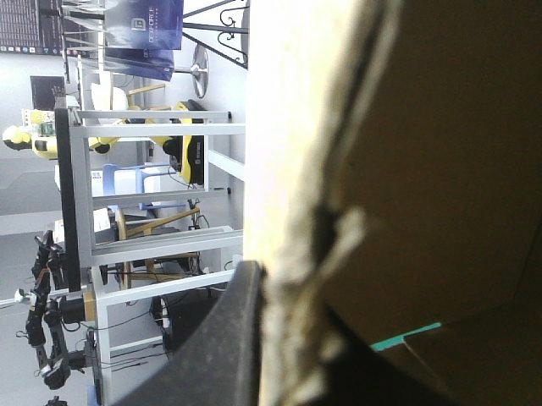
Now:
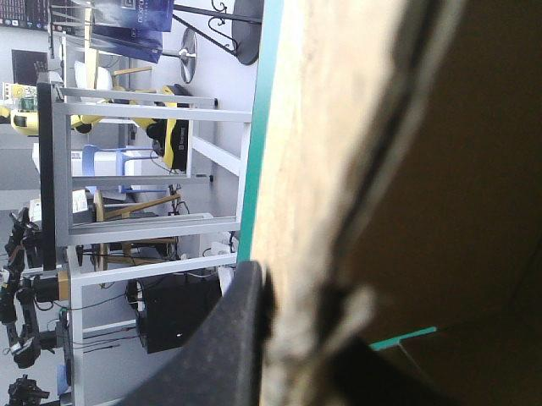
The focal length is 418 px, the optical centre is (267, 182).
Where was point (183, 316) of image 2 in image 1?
hidden
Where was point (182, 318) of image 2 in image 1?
hidden
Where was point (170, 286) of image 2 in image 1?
[194, 301]
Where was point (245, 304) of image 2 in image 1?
on the gripper
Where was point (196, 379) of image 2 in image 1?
on the gripper
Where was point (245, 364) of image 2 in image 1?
on the gripper
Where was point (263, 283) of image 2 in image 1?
on the gripper
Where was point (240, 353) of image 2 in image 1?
on the gripper
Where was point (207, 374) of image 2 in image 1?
on the gripper
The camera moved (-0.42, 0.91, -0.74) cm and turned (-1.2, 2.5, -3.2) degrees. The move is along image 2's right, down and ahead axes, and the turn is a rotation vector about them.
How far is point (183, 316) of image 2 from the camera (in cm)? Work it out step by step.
Same point in image 1: hidden, so can't triangulate
Depth by eye ~ 256.0 cm
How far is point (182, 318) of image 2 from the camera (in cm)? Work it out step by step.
Same point in image 1: hidden, so can't triangulate
Depth by eye ~ 256.1 cm
